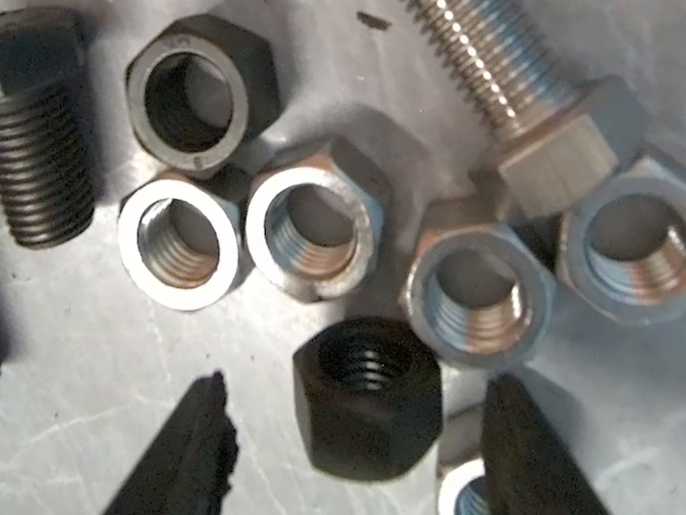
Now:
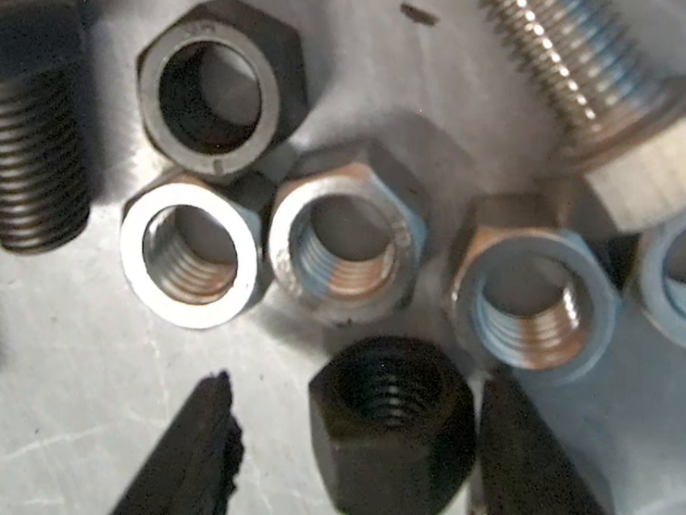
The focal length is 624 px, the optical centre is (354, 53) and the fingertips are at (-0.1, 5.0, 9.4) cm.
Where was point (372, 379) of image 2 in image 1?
[345, 352]
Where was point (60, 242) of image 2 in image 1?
[67, 237]
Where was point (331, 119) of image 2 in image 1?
[301, 118]
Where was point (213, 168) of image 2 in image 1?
[194, 164]
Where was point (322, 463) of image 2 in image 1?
[307, 433]
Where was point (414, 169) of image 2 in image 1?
[376, 160]
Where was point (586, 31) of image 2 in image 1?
[505, 39]
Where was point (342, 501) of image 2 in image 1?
[323, 460]
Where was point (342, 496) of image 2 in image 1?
[322, 455]
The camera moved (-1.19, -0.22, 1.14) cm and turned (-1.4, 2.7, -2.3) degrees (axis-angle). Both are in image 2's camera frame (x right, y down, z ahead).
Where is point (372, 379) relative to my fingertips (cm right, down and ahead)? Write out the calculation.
Match in image 1: (345, 352)
Lens distortion: small
With the camera's turn undone = (345, 352) rotated by (1.4, -2.7, 2.3) degrees = (304, 333)
Disparity in x = 304 - 372 = -68 px
Pixels from centre = 304 - 354 = -50 px
Depth = (focal length × move right - pixels from centre × move ahead) / disparity = (624 × (-1.19) - (-50) × 1.14) / (-68) = (-742.56 - (-57)) / (-68) = -685.56 / (-68) = 10.1 cm
Right of the camera ≈ 0.3 cm
Down from the camera ≈ 4.9 cm
Offset = (right, down, depth) - fingertips = (0.3, 4.9, 10.1) - (-0.1, 5.0, 9.4) = (0.4, -0.1, 0.7) cm
Would closing now pinch that exact spot? maybe
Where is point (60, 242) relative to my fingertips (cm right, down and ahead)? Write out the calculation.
Match in image 1: (67, 237)
Lens distortion: small
With the camera's turn undone = (67, 237) rotated by (1.4, -2.7, 2.3) degrees = (26, 212)
Disparity in x = 26 - 60 = -34 px
Pixels from centre = 26 - 354 = -328 px
Depth = (focal length × move right - pixels from centre × move ahead) / disparity = (624 × (-1.19) - (-328) × 1.14) / (-34) = (-742.56 - (-373.92)) / (-34) = -368.64 / (-34) = 10.8 cm
Right of the camera ≈ -5.1 cm
Down from the camera ≈ 3.1 cm
Offset = (right, down, depth) - fingertips = (-5.1, 3.1, 10.8) - (-0.1, 5.0, 9.4) = (-5.0, -1.9, 1.4) cm
Would closing now pinch that exact spot? no
